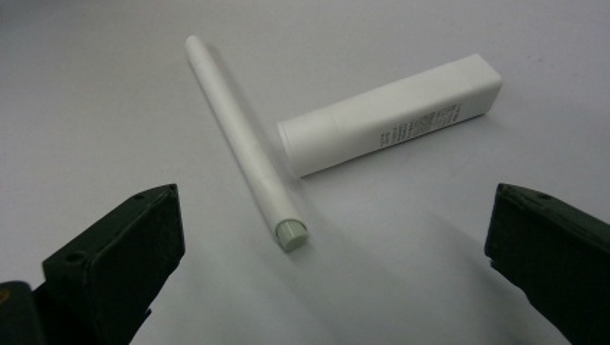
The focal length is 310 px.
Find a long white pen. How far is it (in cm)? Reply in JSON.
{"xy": [276, 206], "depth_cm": 11.9}
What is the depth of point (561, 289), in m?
0.06
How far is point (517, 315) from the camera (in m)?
0.10
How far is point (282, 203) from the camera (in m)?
0.12
